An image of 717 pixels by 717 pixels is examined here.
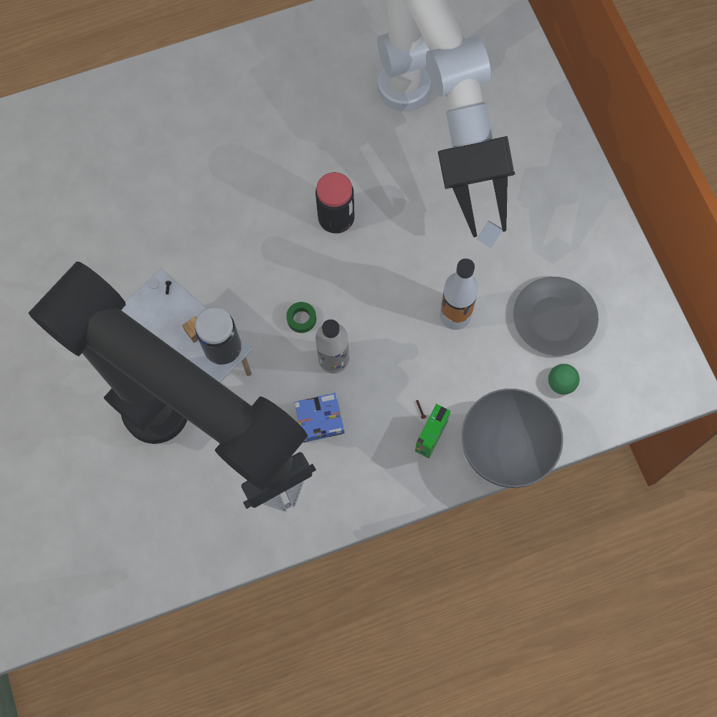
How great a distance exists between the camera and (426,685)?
2532 mm

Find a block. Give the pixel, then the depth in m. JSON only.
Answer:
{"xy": [490, 234], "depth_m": 1.912}

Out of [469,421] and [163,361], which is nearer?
[163,361]

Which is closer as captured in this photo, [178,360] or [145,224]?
[178,360]

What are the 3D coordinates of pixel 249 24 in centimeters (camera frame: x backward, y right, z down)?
(-223.3, -22.8, -70.2)

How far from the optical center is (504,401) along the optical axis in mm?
1927

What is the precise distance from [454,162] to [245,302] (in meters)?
0.480

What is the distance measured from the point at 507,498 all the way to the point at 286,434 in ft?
4.260

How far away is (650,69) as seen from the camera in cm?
306.3

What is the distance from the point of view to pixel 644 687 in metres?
2.525

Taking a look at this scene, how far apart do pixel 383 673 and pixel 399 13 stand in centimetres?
150.7

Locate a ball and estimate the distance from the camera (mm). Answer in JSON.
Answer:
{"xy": [563, 378], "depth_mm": 1922}

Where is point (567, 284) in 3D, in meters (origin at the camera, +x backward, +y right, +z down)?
(-2.022, 0.397, -0.141)

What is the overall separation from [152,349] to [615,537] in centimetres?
154.7

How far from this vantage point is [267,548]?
1885 mm

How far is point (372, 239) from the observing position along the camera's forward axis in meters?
2.073

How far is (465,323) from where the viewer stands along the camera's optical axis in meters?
1.996

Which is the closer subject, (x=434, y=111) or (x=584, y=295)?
(x=584, y=295)

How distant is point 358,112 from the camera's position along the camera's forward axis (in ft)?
7.097
